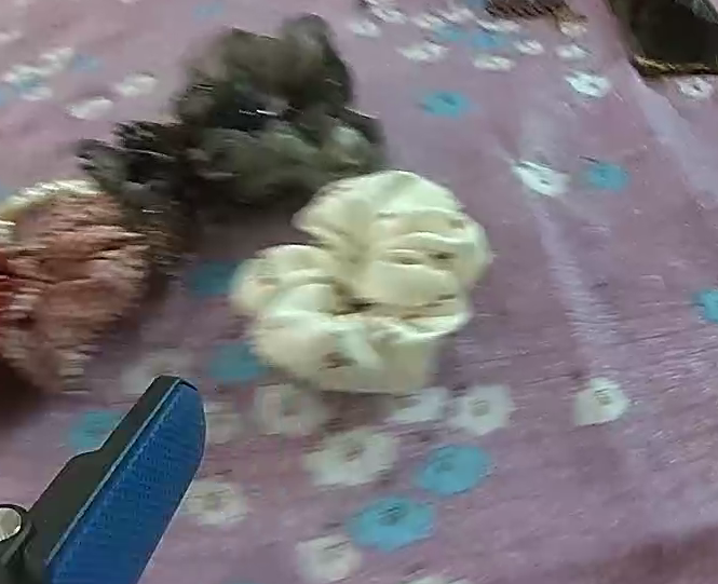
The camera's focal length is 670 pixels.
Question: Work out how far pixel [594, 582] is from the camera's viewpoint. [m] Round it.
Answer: Somewhere near 0.17 meters.

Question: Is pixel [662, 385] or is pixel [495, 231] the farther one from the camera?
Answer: That would be pixel [495, 231].

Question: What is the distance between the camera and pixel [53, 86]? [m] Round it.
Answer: Roughly 0.43 meters from the viewpoint.

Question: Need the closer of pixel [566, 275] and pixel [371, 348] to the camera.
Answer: The nearer one is pixel [371, 348].

